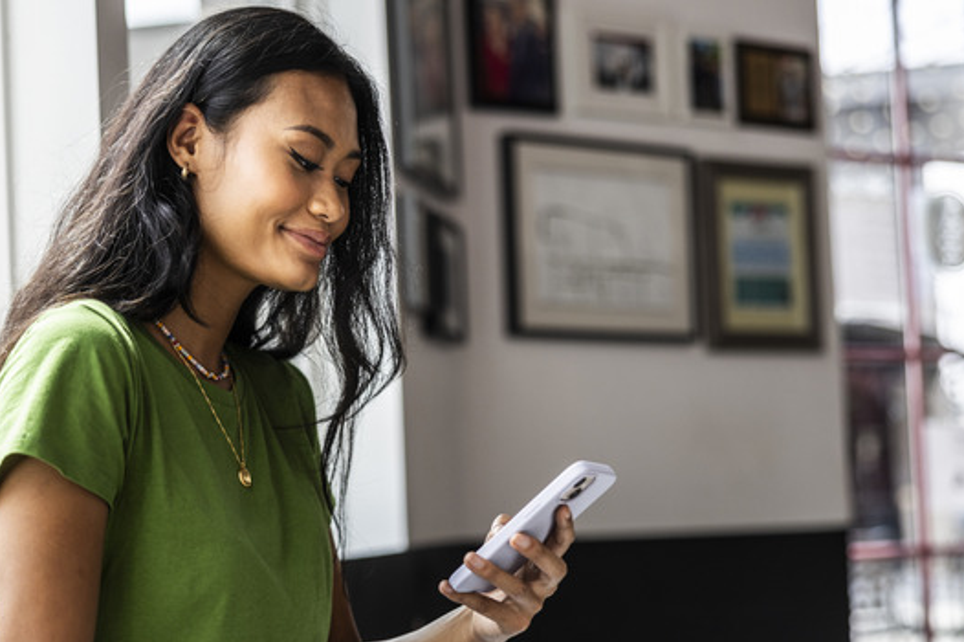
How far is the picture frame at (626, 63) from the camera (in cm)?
401.2
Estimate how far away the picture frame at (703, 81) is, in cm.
420.3
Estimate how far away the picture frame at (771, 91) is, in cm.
434.8
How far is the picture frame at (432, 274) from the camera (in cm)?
327.0
